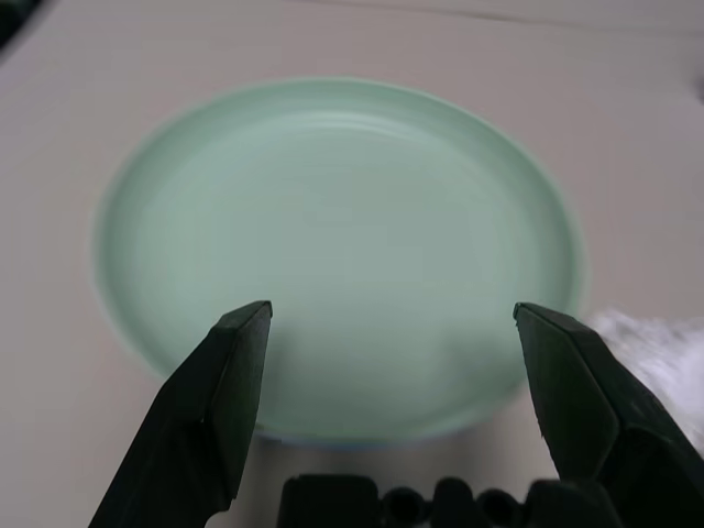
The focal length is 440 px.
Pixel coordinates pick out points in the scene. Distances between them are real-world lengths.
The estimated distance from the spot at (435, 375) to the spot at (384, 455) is 3 cm.
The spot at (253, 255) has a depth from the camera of 18 cm.
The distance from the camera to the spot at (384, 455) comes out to 15 cm.
